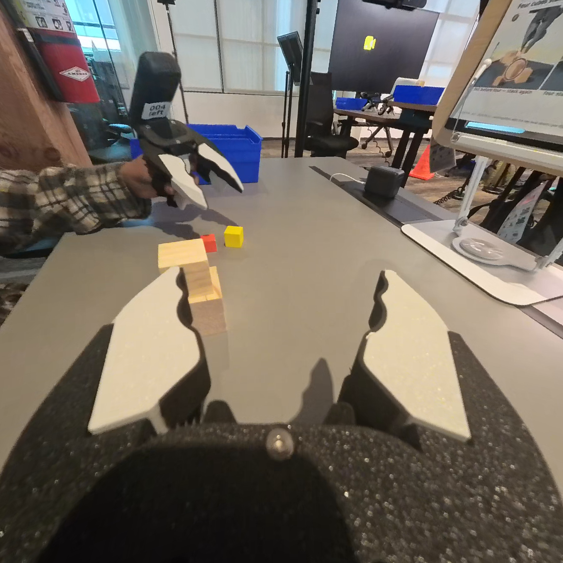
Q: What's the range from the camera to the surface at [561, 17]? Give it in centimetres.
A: 26.1
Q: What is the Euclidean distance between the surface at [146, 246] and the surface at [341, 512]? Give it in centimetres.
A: 40.5
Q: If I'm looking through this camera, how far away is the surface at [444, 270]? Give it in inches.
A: 14.2
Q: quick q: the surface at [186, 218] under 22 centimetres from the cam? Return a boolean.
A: false
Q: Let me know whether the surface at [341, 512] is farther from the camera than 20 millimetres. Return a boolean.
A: true
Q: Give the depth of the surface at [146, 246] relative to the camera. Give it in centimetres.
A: 36.7
